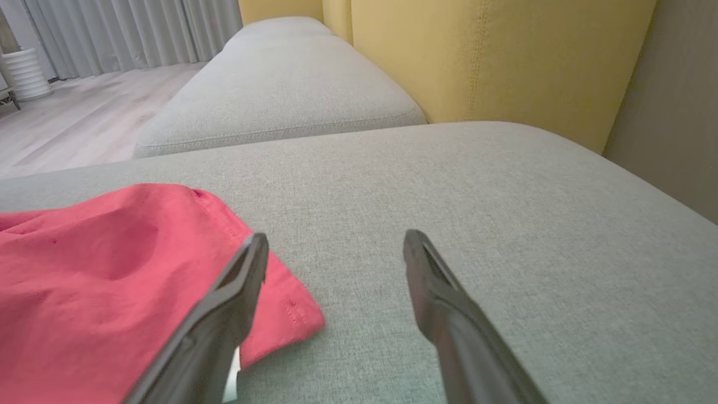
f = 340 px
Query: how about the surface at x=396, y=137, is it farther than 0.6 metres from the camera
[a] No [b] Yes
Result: a
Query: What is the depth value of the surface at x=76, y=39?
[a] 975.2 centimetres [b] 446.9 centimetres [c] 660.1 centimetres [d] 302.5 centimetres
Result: d
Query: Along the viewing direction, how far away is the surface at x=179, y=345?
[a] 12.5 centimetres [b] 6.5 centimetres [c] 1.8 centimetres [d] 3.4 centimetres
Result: b
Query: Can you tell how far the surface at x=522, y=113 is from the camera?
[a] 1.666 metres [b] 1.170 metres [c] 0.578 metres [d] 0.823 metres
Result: c
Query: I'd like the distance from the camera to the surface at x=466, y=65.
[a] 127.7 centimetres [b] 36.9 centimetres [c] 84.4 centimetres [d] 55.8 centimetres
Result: d
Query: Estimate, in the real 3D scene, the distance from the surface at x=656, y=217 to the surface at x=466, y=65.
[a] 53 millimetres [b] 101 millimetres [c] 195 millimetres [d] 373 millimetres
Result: d
